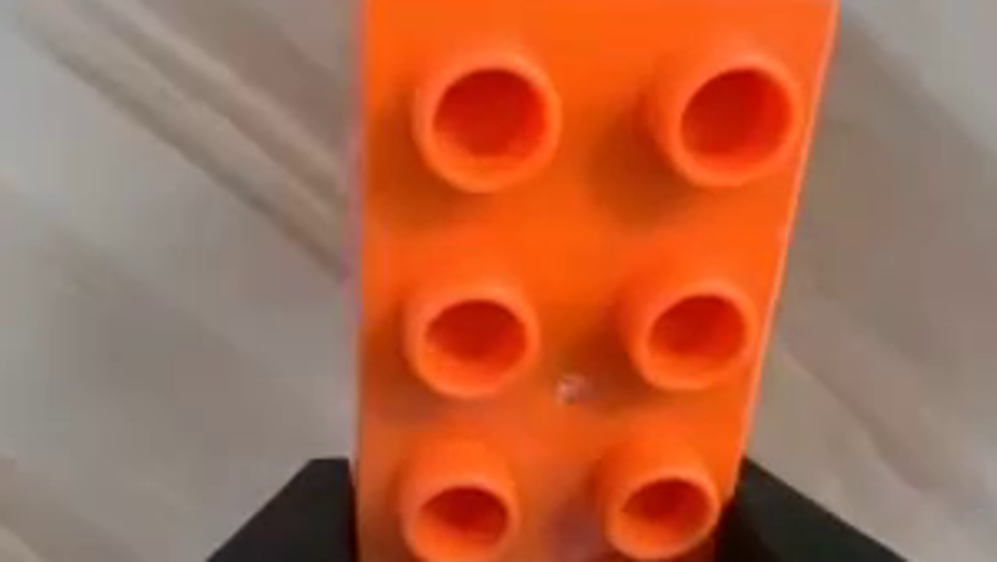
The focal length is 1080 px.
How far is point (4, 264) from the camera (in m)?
0.136
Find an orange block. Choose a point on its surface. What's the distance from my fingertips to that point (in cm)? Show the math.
Where the fingertips would meet: at (511, 499), depth ≈ 10.9 cm
Orange block: at (593, 64), depth ≈ 7.1 cm
Ahead = object depth - fingertip depth = 7.1 - 10.9 = -3.8 cm
Right of the fingertips ≈ 0.2 cm
Down from the fingertips ≈ -3.5 cm
Distance = sqrt(ahead^2 + right^2 + down^2) = sqrt((-3.8)^2 + 0.2^2 + (-3.5)^2) = 5.2 cm
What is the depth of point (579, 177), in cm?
7.5
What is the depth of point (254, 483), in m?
0.147
